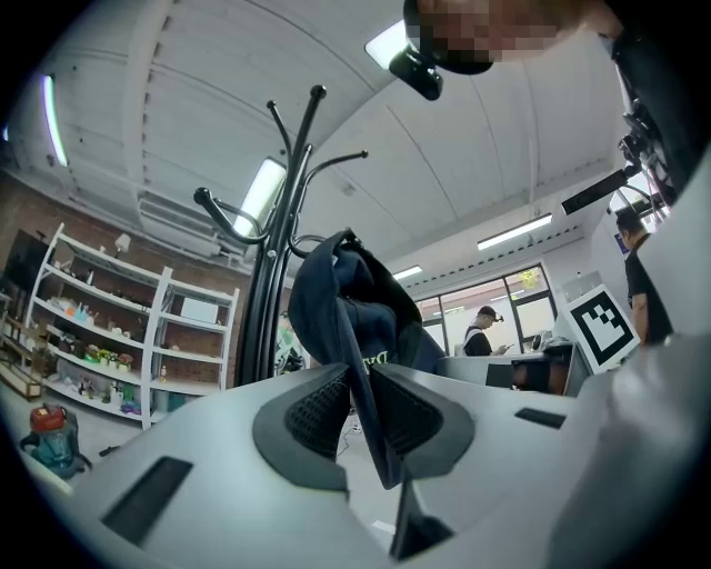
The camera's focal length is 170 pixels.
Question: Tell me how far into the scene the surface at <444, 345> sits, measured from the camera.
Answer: 3.88 m.

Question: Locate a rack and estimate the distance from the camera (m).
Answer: <284, 223>, 0.25 m

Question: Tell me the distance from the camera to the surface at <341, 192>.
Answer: Looks like 1.78 m.

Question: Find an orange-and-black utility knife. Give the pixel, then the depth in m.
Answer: I don't see an orange-and-black utility knife.

